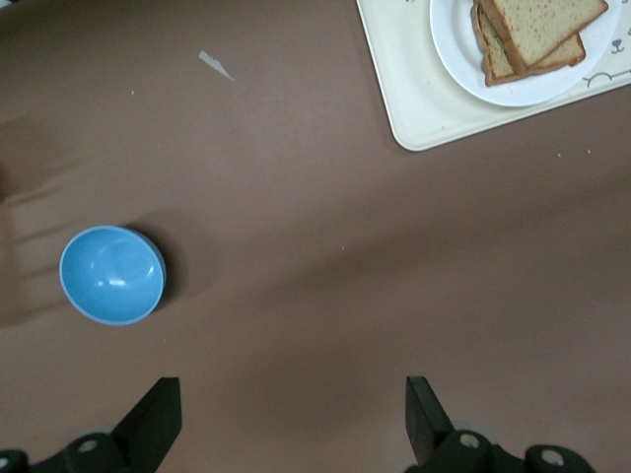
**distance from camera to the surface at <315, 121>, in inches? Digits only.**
19.9

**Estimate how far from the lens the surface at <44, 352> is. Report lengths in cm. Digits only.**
57.4

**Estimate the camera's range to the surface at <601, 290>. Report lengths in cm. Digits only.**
53.9

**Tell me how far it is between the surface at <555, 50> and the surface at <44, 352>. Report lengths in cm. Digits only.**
80.8

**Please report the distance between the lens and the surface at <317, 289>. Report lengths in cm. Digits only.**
55.1

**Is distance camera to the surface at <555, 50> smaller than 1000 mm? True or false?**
true

